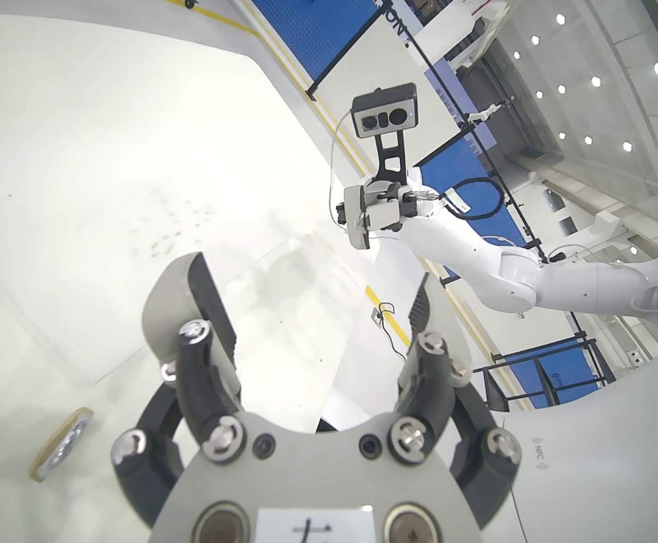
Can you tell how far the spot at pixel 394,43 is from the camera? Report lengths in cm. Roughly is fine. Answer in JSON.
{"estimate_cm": 239}

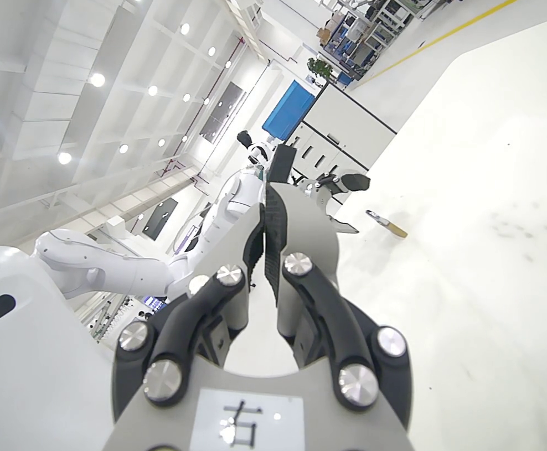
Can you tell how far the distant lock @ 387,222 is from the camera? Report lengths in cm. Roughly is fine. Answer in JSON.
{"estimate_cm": 41}

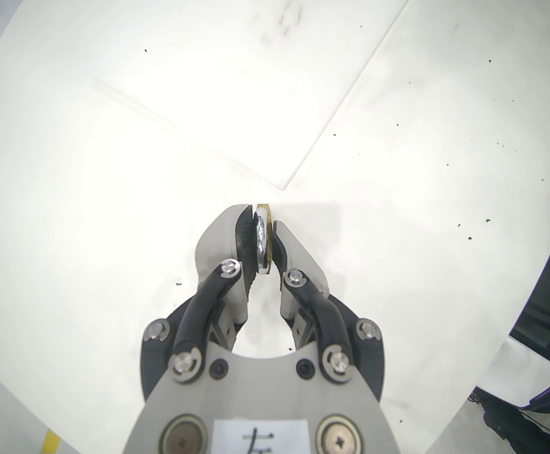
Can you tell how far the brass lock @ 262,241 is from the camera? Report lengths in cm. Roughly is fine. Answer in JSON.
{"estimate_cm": 11}

